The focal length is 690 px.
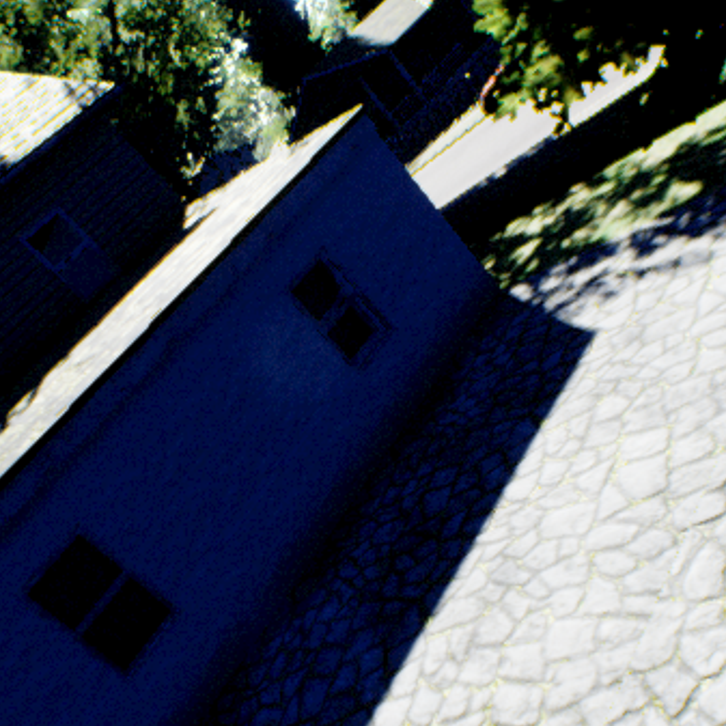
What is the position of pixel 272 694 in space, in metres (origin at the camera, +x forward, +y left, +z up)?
(6.68, 0.94, -3.47)

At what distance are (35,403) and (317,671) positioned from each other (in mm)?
4949

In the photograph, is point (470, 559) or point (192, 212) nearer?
point (470, 559)

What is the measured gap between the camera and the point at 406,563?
697cm

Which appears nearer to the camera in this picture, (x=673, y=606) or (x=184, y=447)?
(x=673, y=606)

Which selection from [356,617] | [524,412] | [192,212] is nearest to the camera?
[356,617]

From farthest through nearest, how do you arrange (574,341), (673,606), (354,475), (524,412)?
(354,475) → (574,341) → (524,412) → (673,606)

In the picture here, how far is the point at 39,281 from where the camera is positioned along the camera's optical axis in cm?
1244

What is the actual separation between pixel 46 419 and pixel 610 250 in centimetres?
739

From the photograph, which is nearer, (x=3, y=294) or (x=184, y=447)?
(x=184, y=447)

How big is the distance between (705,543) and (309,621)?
4.30 metres

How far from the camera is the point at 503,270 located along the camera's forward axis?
40.5 ft

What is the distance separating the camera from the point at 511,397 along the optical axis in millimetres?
8332

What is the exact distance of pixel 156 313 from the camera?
8.25 m

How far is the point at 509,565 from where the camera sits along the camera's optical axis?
5821 mm

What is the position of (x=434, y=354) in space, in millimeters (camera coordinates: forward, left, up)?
(10593, -1023, 51)

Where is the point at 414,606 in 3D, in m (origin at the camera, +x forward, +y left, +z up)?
(6.26, -0.48, -2.30)

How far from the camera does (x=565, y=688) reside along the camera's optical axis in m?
4.39

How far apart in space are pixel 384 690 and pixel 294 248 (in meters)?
6.00

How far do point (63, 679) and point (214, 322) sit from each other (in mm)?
4515

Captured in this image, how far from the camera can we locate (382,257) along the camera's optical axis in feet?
34.3

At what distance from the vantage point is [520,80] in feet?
34.0

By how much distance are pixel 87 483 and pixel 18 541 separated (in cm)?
94
